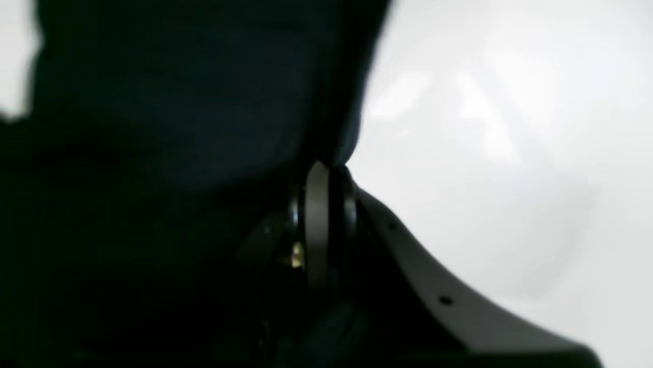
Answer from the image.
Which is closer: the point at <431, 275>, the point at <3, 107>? The point at <431, 275>.
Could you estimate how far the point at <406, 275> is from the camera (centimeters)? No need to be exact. 6 cm.
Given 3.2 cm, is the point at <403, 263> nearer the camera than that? No.
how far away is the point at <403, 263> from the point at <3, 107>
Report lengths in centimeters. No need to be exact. 18 cm.
